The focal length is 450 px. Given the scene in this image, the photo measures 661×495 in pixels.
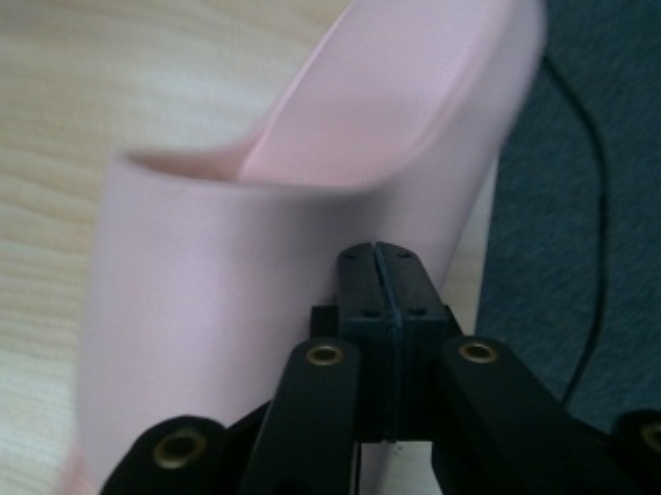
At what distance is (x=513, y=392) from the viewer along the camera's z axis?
62 millimetres

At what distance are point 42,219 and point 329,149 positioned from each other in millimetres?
131

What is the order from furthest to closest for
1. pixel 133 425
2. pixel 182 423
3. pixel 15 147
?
pixel 15 147, pixel 133 425, pixel 182 423

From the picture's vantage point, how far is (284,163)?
0.199 metres

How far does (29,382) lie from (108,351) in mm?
36

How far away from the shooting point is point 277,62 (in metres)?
0.212

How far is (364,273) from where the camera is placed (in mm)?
104

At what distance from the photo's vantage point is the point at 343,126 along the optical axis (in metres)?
0.197

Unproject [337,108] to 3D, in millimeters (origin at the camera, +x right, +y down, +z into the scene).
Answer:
(3, -62, 199)

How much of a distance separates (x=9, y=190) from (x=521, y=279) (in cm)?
88.4

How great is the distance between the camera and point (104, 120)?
208 mm

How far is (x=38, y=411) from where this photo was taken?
0.182m

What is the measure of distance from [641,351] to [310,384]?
1.028 m

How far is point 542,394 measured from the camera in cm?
6.1

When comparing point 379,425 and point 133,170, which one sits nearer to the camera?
point 379,425

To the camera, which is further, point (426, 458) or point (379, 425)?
point (426, 458)

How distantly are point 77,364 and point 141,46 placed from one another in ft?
0.487

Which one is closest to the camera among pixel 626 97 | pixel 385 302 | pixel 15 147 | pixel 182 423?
pixel 182 423

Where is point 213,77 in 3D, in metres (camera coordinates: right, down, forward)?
(-0.055, -0.080, 0.211)

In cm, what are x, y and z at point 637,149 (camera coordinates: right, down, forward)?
(65.5, -20.9, 94.3)

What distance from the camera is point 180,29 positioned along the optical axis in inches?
8.53

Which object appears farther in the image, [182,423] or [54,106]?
[54,106]

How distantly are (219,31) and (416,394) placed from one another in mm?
201
